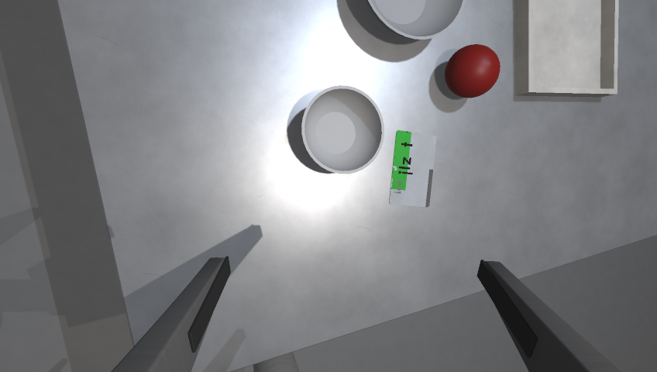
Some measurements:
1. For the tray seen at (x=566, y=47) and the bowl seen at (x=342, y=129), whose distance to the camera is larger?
the tray
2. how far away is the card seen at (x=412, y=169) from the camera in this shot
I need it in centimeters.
roughly 37.3 cm
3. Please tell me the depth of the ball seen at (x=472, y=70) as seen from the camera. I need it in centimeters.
roughly 33.2 cm
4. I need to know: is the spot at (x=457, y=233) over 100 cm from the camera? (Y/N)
N
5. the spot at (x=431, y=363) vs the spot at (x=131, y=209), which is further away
the spot at (x=431, y=363)
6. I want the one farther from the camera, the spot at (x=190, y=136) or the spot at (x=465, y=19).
the spot at (x=465, y=19)
